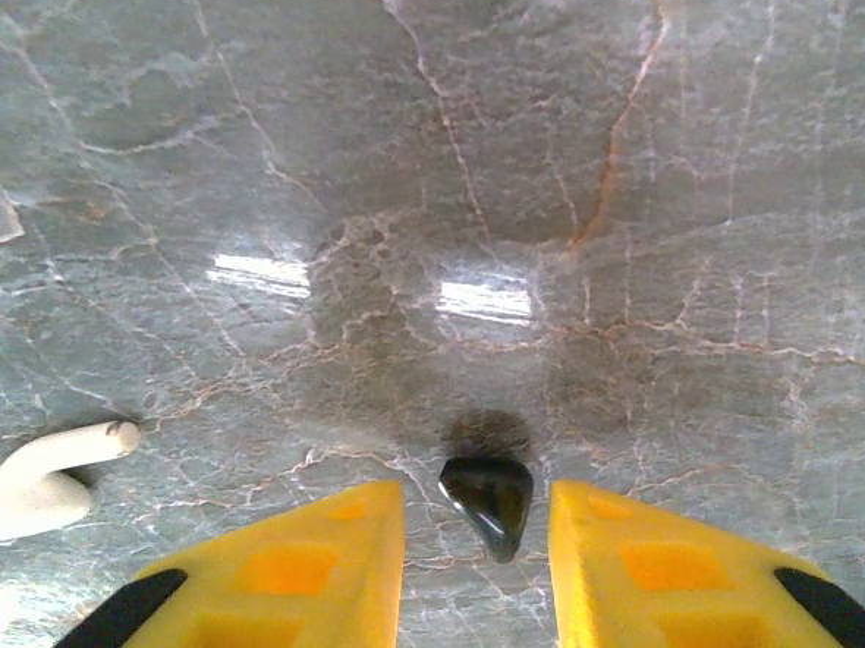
Input: If the robot grabbed the black earbud located at (491, 503) when it meant to grab the white earbud located at (53, 480), did it err to the right or left?
Output: right
Input: With x growing to the right, is centre_x minus the white earbud located at (53, 480)'s x less than zero?
Output: no
